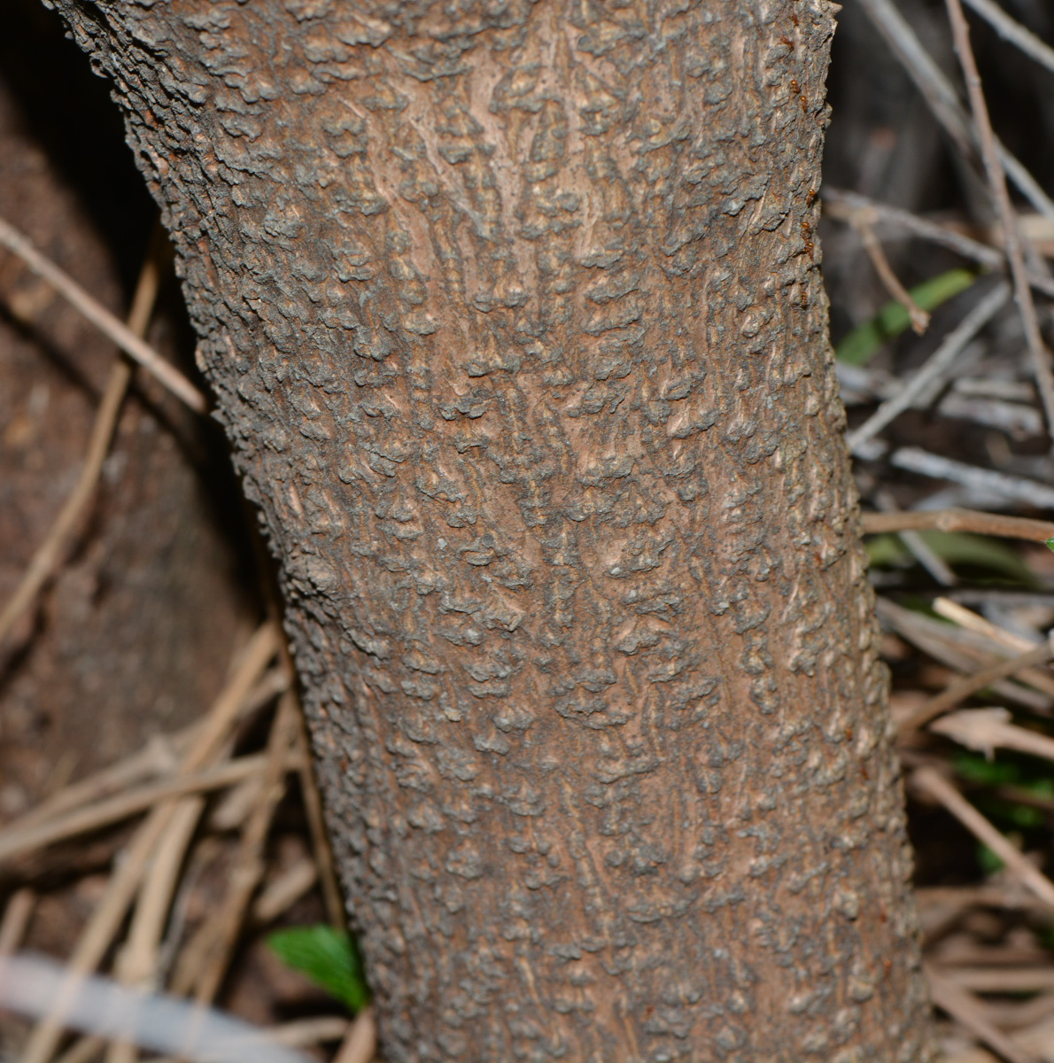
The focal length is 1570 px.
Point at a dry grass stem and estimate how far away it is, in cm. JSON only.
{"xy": [318, 827], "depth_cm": 28.8}
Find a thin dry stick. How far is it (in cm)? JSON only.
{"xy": [243, 876], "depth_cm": 30.8}
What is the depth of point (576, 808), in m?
0.216
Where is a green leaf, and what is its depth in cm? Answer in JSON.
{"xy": [953, 553], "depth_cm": 32.4}
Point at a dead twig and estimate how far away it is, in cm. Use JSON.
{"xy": [931, 367], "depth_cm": 28.3}
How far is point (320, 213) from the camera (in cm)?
19.4
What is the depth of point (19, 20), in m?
0.281
